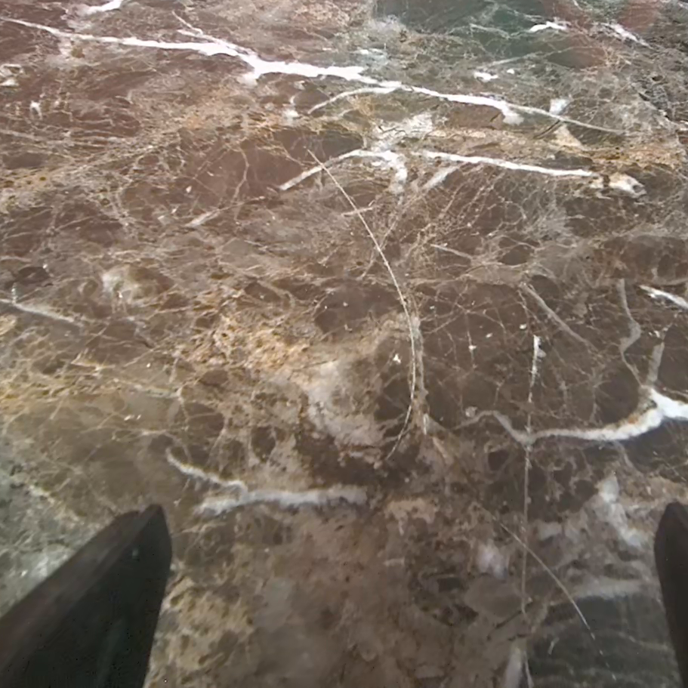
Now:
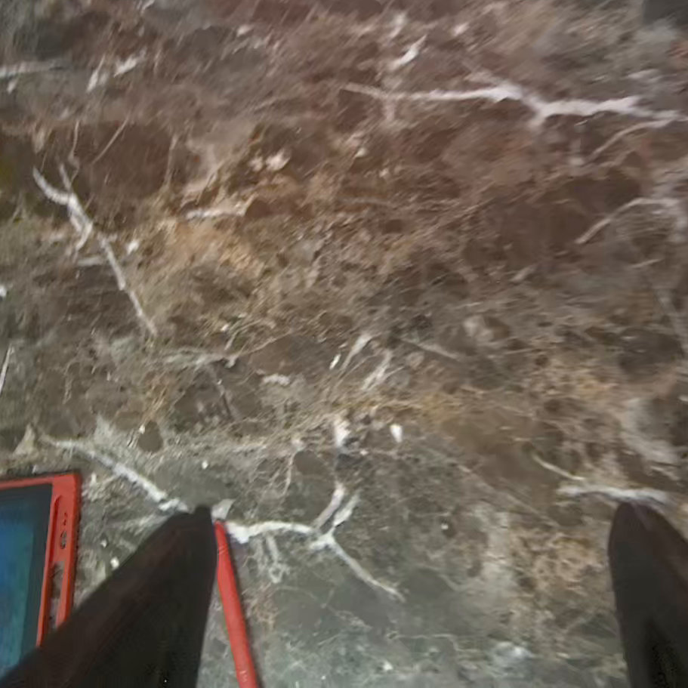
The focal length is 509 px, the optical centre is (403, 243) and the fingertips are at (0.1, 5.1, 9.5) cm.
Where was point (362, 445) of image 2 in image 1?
out of view
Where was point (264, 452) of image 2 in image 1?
out of view
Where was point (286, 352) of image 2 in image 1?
out of view
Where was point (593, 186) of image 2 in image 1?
[307, 136]
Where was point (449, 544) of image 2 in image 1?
out of view
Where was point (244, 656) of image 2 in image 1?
out of view
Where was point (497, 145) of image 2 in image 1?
[198, 91]
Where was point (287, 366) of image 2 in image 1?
out of view
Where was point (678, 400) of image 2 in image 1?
[388, 361]
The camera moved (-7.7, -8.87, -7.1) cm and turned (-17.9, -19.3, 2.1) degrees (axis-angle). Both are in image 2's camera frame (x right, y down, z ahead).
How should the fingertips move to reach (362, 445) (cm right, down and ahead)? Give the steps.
Match in image 1: out of view, so can't triangulate
Estimated depth ≈ 26.7 cm
Right of the camera ≈ -2.2 cm
Down from the camera ≈ 9.9 cm
Offset = (right, down, depth) - fingertips = (-2.2, 9.9, 26.7) - (0.1, 5.1, 9.5) = (-2.3, 4.8, 17.2) cm
Between the fingers? no
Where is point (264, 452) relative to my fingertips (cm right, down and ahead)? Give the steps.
Match in image 1: out of view, so can't triangulate
Estimated depth ≈ 27.6 cm
Right of the camera ≈ -7.6 cm
Down from the camera ≈ 10.6 cm
Offset = (right, down, depth) - fingertips = (-7.6, 10.6, 27.6) - (0.1, 5.1, 9.5) = (-7.7, 5.5, 18.1) cm
Between the fingers? no
